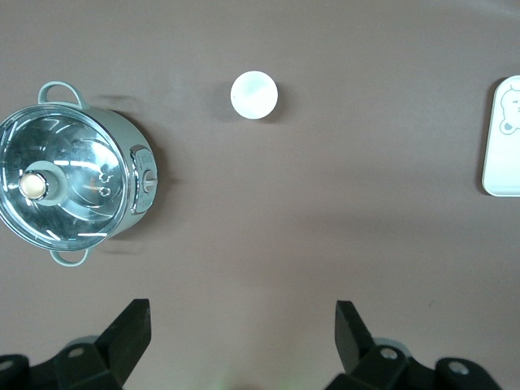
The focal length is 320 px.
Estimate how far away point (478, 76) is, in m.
0.575
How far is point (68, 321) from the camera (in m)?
0.712
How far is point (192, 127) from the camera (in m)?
0.615
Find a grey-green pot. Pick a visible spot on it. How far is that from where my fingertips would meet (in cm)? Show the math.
Where the fingertips would meet: at (242, 317), depth ≈ 16.4 cm
Grey-green pot: at (69, 183), depth ≈ 50.1 cm
Forward = object depth - fingertip depth = 50.1 - 16.4 = 33.7 cm
Right of the fingertips ≈ -29.9 cm
Down from the fingertips ≈ -8.7 cm
Distance = sqrt(forward^2 + right^2 + down^2) = sqrt(33.7^2 + (-29.9)^2 + (-8.7)^2) = 45.9 cm
